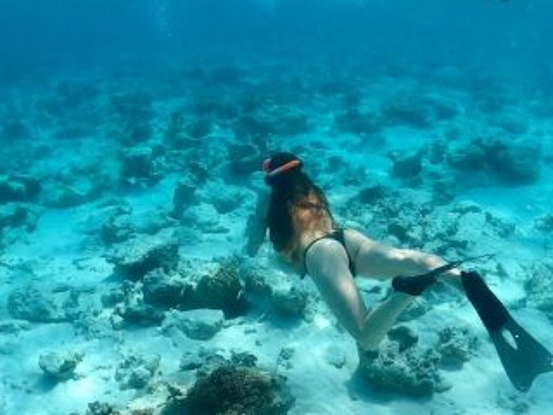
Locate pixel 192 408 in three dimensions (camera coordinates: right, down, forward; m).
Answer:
(-0.91, 2.19, 6.68)

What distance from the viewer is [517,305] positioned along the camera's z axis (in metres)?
10.8

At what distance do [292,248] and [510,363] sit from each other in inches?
96.2

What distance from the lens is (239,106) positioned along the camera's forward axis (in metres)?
24.1

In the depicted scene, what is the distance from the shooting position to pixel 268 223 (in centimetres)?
686

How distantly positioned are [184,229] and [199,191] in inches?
93.1

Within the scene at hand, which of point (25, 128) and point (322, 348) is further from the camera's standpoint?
point (25, 128)

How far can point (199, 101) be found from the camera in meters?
25.9

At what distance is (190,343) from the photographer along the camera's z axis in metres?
9.13

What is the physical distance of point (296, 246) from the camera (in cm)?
674

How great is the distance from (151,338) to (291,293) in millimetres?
2241

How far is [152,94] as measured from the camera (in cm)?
2894

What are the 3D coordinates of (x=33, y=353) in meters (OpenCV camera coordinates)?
(-3.81, 2.29, 9.63)

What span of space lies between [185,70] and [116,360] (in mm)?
27456

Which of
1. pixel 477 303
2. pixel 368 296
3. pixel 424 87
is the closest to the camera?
pixel 477 303

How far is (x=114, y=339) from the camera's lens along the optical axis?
9.56m

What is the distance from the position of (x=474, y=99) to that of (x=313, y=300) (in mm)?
20661

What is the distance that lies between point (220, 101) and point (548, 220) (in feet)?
47.2

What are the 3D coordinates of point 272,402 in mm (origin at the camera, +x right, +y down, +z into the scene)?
(-48, 2087, 6638)

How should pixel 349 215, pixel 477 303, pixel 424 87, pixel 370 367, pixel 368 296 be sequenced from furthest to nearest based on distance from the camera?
pixel 424 87 > pixel 349 215 > pixel 368 296 > pixel 370 367 > pixel 477 303

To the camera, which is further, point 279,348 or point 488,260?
point 488,260

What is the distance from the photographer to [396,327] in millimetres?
8930
